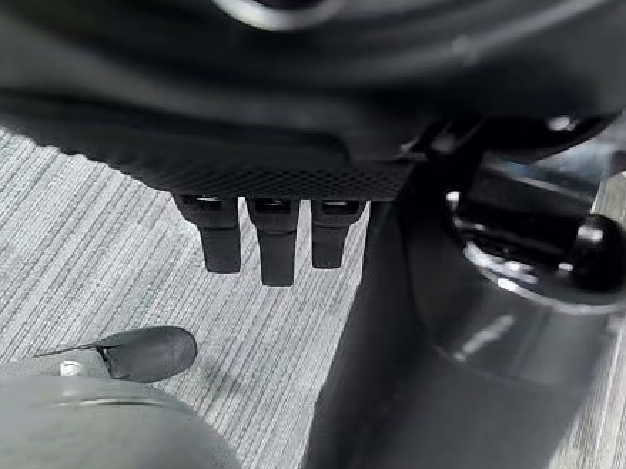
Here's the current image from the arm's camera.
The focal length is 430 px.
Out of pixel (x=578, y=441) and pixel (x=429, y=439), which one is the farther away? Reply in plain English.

Farther: pixel (x=578, y=441)

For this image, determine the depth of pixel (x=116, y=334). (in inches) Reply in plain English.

21.5 inches, roughly.

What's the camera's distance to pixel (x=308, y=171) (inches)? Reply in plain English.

I'd estimate 3.1 inches.

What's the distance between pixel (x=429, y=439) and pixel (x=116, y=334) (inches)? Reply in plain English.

My estimate is 22.1 inches.

